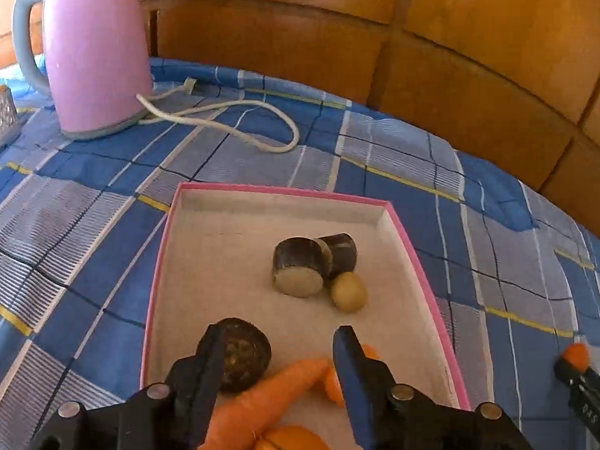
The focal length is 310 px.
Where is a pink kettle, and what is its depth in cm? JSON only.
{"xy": [94, 49], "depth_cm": 24.7}
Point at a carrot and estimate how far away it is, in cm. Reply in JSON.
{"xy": [251, 409], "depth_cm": 14.0}
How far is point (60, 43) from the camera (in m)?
0.223
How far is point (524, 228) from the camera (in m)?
0.327
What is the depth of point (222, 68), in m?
0.418
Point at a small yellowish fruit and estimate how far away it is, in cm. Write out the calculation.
Position in the image: (349, 291)
Endpoints: (337, 276), (359, 311)
Apparent span = √((359 - 337)² + (311 - 276)²) = 41 px
Physical span ≈ 2.9 cm
Distance = focal length × physical span / apparent span = 310 × 2.9 / 41 = 21.9 cm
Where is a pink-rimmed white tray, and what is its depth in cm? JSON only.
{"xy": [422, 285], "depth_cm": 21.2}
